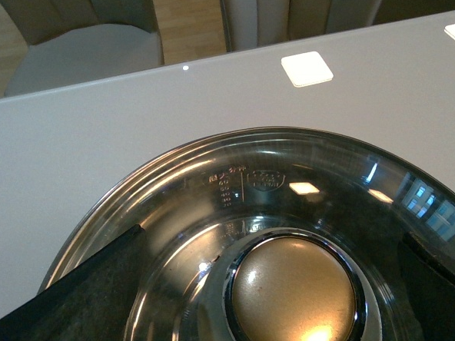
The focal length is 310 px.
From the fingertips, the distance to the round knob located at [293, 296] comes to 0.019 meters.
